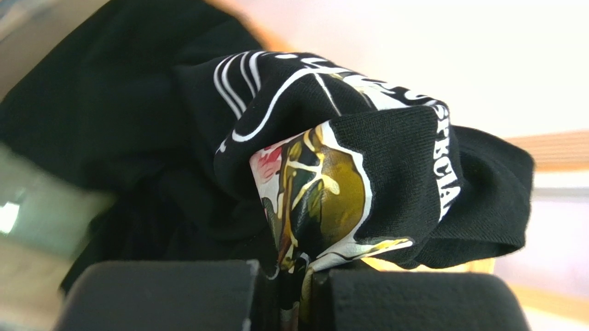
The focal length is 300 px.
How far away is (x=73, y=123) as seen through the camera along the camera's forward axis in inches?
9.09

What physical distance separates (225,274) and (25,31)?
0.319 meters

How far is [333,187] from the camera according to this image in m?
0.079

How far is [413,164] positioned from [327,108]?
0.098 ft

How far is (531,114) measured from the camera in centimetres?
48.2

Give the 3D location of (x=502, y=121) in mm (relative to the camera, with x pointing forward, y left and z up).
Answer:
(515, -354, 82)

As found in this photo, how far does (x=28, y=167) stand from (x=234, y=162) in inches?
9.24

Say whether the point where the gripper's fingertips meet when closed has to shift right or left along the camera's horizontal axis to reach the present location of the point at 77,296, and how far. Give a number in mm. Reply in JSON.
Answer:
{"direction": "left", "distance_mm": 23}

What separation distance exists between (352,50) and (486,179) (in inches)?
14.27

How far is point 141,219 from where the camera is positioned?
269 millimetres

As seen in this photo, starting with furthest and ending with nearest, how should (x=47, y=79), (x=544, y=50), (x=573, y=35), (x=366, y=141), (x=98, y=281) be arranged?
(x=544, y=50), (x=573, y=35), (x=47, y=79), (x=366, y=141), (x=98, y=281)

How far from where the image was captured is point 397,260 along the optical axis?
0.283ft

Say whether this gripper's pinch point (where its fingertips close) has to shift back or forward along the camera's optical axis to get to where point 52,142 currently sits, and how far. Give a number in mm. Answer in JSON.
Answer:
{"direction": "forward", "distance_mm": 82}

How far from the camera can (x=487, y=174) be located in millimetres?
99

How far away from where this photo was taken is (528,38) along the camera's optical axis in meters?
0.341

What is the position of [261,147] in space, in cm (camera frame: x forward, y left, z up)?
(10.1, 1.3, 0.7)

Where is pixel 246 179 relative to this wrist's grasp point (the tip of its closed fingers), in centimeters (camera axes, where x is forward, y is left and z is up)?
(-3.8, 1.9, 1.5)

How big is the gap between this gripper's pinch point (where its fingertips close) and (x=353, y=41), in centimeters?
32.5

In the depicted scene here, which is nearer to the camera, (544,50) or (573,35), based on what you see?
(573,35)

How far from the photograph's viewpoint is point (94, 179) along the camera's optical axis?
0.799 feet

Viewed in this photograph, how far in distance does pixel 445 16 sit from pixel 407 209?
34.4cm

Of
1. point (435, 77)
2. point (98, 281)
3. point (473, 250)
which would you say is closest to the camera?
point (98, 281)

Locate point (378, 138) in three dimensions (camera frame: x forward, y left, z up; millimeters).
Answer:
(77, -20, 8)

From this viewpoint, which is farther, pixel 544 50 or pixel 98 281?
pixel 544 50

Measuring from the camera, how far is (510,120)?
0.510 m

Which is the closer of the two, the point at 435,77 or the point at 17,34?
the point at 17,34

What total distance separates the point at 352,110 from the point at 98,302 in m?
0.075
